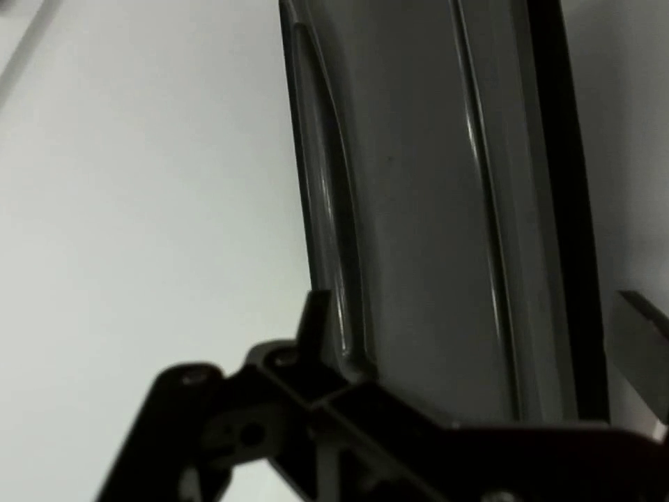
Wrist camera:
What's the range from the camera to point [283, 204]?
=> That's 31.0 inches.
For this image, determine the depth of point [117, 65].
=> It's 28.0 inches away.
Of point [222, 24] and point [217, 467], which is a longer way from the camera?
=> Point [222, 24], I'd say.
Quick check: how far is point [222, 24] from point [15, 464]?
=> Around 25.9 inches.
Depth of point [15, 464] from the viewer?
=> Around 27.6 inches.
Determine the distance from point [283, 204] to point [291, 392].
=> Roughly 27.2 inches.
